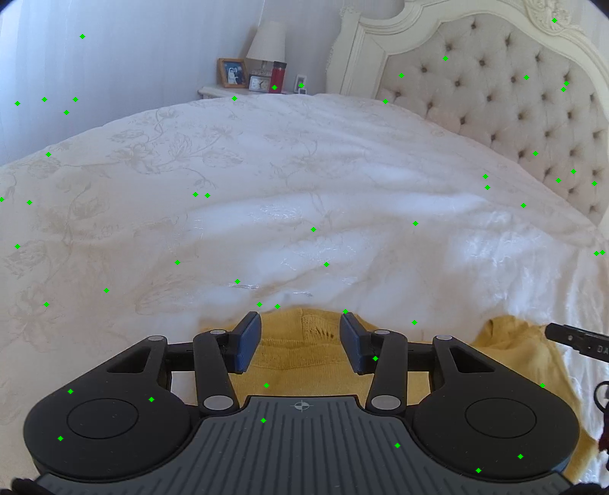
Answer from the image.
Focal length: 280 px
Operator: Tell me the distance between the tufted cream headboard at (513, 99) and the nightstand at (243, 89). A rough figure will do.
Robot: About 1284 mm
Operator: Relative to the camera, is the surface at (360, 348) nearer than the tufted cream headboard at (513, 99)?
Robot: Yes
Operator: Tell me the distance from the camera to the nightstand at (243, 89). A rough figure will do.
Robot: About 1252 mm
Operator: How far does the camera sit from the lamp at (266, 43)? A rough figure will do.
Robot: About 1143 mm
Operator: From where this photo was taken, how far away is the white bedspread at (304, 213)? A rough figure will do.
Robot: About 333 mm
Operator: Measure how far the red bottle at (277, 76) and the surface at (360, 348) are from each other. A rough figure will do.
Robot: About 1286 mm
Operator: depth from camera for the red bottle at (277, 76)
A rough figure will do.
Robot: About 1082 mm
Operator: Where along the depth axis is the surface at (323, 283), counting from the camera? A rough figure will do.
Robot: About 264 mm
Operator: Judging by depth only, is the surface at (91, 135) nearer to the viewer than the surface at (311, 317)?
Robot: No
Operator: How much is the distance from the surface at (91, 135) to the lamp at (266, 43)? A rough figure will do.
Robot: About 1183 mm
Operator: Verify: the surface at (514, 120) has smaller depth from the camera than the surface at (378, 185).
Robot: No
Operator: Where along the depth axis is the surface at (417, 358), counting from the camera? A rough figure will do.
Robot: About 90 mm
